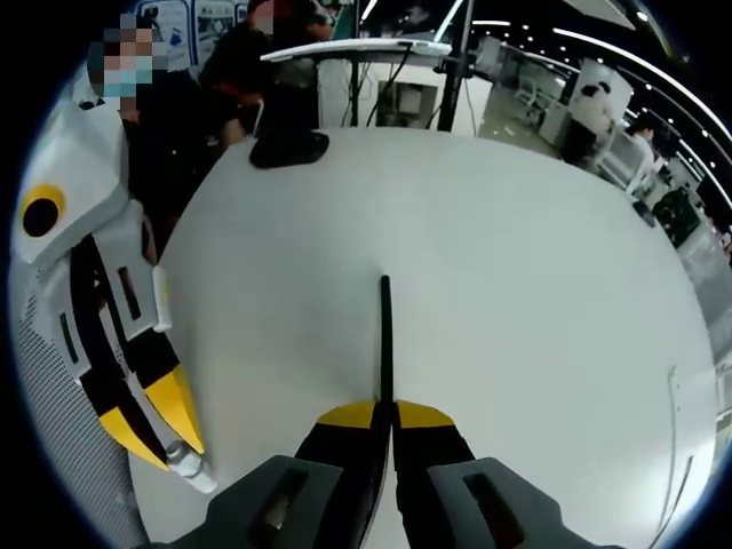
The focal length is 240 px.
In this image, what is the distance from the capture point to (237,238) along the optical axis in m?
0.183

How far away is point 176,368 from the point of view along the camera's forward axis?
82 mm

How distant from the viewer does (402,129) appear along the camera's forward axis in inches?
12.58

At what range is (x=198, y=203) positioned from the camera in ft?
0.697

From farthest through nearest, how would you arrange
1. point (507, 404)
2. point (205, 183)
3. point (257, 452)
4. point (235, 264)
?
point (205, 183) > point (235, 264) > point (507, 404) > point (257, 452)

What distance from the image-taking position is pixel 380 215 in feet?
0.667

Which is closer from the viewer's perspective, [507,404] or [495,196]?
[507,404]

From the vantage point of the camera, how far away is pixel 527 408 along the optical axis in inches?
4.72

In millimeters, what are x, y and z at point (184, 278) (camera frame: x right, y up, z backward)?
(-164, 5, -159)

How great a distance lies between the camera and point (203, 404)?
0.362 ft

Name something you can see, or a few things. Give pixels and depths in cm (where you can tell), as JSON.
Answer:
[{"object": "cable", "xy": [383, 331]}, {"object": "counter", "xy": [526, 285], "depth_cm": 17.3}]

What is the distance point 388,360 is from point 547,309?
0.449 ft

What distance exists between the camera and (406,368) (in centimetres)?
13.5

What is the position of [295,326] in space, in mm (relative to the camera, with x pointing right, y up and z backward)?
(-51, -27, -145)

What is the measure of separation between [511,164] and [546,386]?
318mm

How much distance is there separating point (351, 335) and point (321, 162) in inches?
8.15

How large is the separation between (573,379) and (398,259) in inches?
6.69

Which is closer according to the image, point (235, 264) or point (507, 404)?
point (507, 404)
